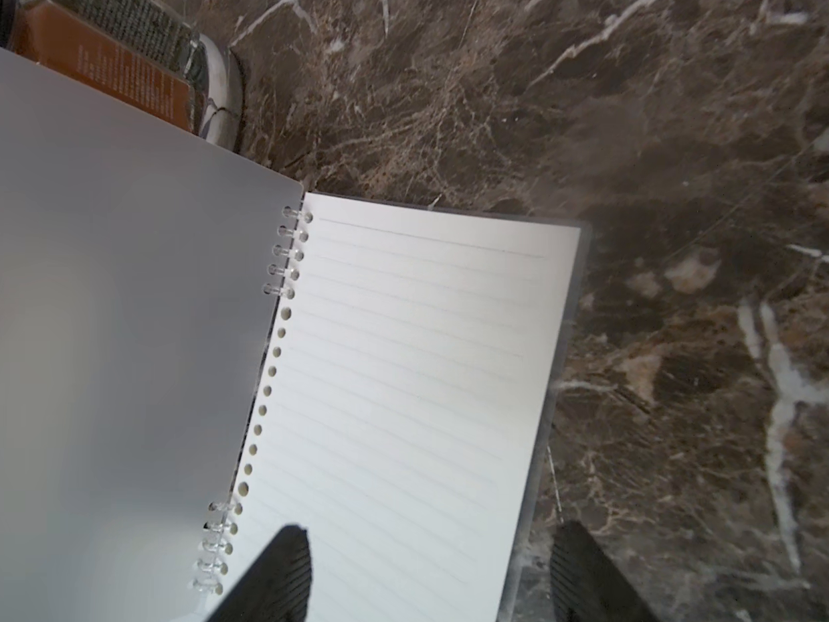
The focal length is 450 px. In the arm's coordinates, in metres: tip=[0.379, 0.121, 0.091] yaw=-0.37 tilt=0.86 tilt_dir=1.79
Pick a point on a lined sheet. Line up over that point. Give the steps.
Lined sheet: at (389, 444)
Where the gripper would land: (553, 486)
Offset right in the image ≈ -0.071 m
Offset up in the image ≈ 0.009 m
Image right, in the arm's axes = (cos(yaw), sin(yaw)) = (cos(-0.37), sin(-0.37)) = (0.932, -0.362)
Image up, in the arm's axes = (-sin(yaw), cos(yaw)) = (0.362, 0.932)
Move = offset right * image right + offset up * image up = -0.071 * (0.932, -0.362) + 0.009 * (0.362, 0.932) = (-0.063, 0.034) m
Target = tip + move = (0.379, 0.121) + (-0.063, 0.034) = (0.316, 0.155) m
Distance to move = sqrt((-0.063)^2 + 0.034^2) = 0.072 m
Lined up before moving (within 0.02 m)? 0.072 >= 0.02, so no
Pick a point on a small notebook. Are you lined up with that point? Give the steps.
Small notebook: at (238, 357)
Where the gripper would land: (553, 486)
Offset right in the image ≈ -0.151 m
Offset up in the image ≈ 0.046 m
Image right, in the arm's axes = (cos(yaw), sin(yaw)) = (cos(-0.37), sin(-0.37)) = (0.932, -0.362)
Image up, in the arm's axes = (-sin(yaw), cos(yaw)) = (0.362, 0.932)
Move = offset right * image right + offset up * image up = -0.151 * (0.932, -0.362) + 0.046 * (0.362, 0.932) = (-0.124, 0.098) m
Target = tip + move = (0.379, 0.121) + (-0.124, 0.098) = (0.255, 0.219) m
Distance to move = sqrt((-0.124)^2 + 0.098^2) = 0.158 m
Lined up (within 0.02 m)? 0.158 >= 0.02, so no
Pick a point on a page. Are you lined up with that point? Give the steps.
Page: at (1, 497)
Where the gripper would land: (553, 486)
Offset right in the image ≈ -0.165 m
Offset up in the image ≈ -0.006 m
Image right, in the arm's axes = (cos(yaw), sin(yaw)) = (cos(-0.37), sin(-0.37)) = (0.932, -0.362)
Image up, in the arm's axes = (-sin(yaw), cos(yaw)) = (0.362, 0.932)
Move = offset right * image right + offset up * image up = -0.165 * (0.932, -0.362) + (-0.006) * (0.362, 0.932) = (-0.156, 0.054) m
Target = tip + move = (0.379, 0.121) + (-0.156, 0.054) = (0.223, 0.175) m
Distance to move = sqrt((-0.156)^2 + 0.054^2) = 0.165 m
Lined up (within 0.02 m)? 0.165 >= 0.02, so no
